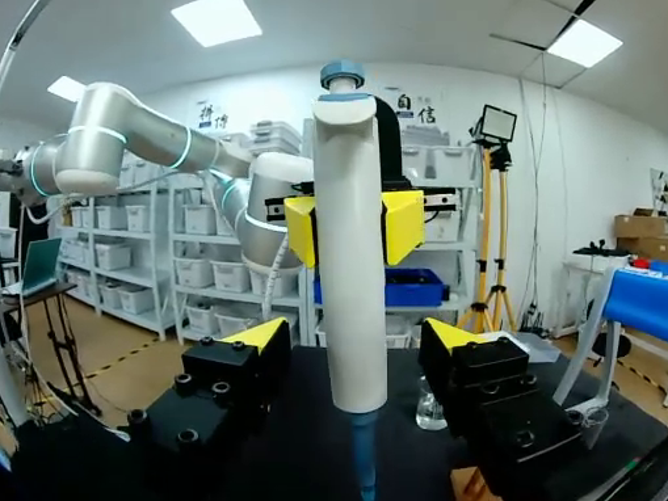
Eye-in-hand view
> Under 0.6m from the camera, the surface at (403, 9)?
No.
> What is the distance between the camera and the surface at (488, 193)? [m]
1.54m.
> Between the surface at (125, 240) and the surface at (513, 244), what's closest to the camera?
The surface at (513, 244).
> In the actual world, the surface at (488, 193) is how far from the surface at (438, 239)? [m]
0.45m.
> the depth at the surface at (537, 272)? [m]
2.13m.
> Order the surface at (313, 63) and the surface at (438, 239) by distance to the camera: which is closest?
The surface at (438, 239).
